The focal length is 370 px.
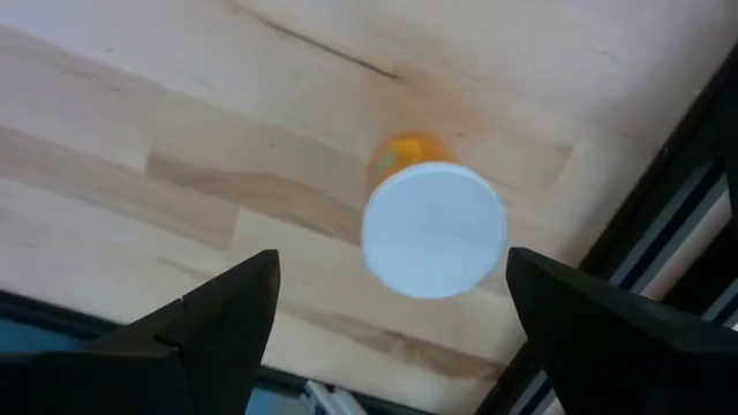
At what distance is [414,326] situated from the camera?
0.665ft

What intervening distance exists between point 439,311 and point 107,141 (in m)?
0.188

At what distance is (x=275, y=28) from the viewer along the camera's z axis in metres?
0.155

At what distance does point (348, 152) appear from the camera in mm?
172

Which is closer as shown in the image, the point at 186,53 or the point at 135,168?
the point at 186,53

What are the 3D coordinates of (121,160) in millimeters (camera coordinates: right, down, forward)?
(-122, -23, 181)

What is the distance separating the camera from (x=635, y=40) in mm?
147

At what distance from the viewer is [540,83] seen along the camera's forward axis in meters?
0.156

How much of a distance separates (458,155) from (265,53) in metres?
0.095

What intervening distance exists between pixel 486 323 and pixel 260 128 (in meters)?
0.153

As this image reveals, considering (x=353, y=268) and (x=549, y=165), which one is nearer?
(x=549, y=165)

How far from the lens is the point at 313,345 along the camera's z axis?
0.212 m

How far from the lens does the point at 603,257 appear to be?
177 mm

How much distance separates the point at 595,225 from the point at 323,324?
0.148 metres

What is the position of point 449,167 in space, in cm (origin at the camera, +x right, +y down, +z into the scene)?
(2.2, -1.1, 10.0)

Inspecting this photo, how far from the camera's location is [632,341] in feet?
0.207

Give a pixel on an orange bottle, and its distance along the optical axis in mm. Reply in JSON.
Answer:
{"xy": [435, 226], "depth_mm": 109}

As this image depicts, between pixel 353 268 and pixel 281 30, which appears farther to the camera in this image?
pixel 353 268
